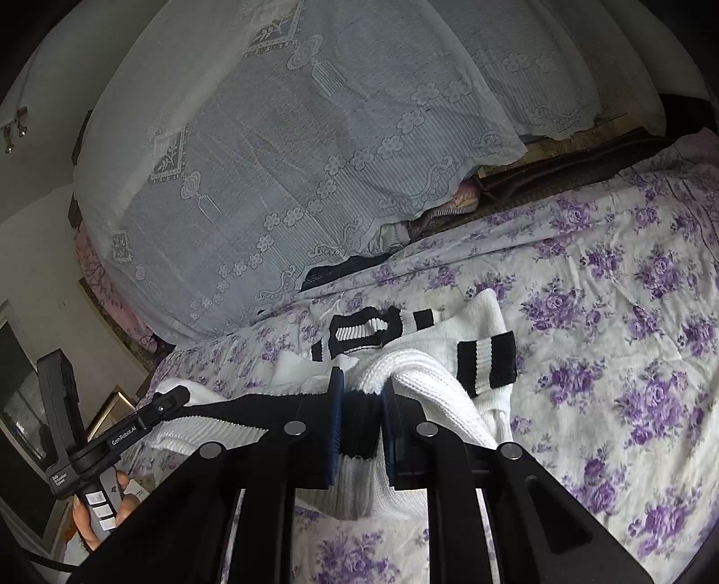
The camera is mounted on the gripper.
Question: How far is pixel (451, 135) from where the picture was taken in centimetres? Format: JSON
Answer: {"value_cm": 40.3}

Question: Depth to pixel (418, 418), please. [centimetres] Format: JSON
Answer: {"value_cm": 8.8}

Question: What depth would a depth sensor at the camera report for pixel (323, 463) in centimetres? Format: JSON
Answer: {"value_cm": 7.0}

Question: Estimate, in the real 3D scene, the distance from pixel (550, 445) to pixel (418, 418). [centimetres] Format: JSON
Answer: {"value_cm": 16.1}

